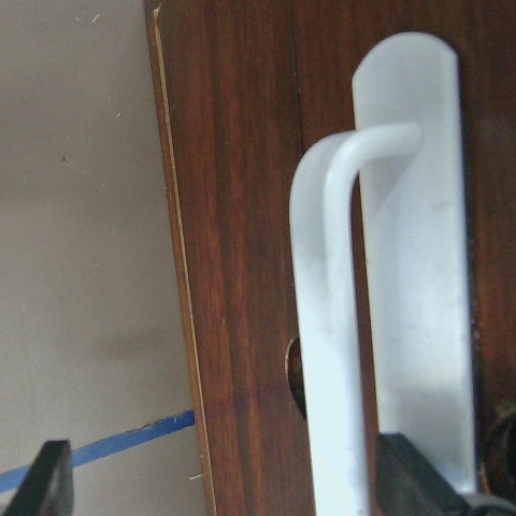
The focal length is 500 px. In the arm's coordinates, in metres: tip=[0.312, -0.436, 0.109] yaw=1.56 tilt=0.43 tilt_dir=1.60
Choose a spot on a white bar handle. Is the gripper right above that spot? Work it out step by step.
White bar handle: at (325, 324)
Spot straight below the gripper: (118, 353)
Error right in the image: about 0.000 m
Error up in the image: about 0.047 m
Image right, in the arm's axes = (cos(yaw), sin(yaw)) = (cos(1.56), sin(1.56)) = (0.011, 1.000)
Image up, in the arm's axes = (-sin(yaw), cos(yaw)) = (-1.000, 0.011)
Move = error right * image right + error up * image up = 0.000 * (0.011, 1.000) + 0.047 * (-1.000, 0.011) = (-0.047, 0.001) m
Goal = tip + move = (0.312, -0.436) + (-0.047, 0.001) = (0.265, -0.435) m
Length of the move = sqrt((-0.047)^2 + 0.001^2) = 0.047 m
Lined up (within 0.02 m)? 0.047 >= 0.02, so no
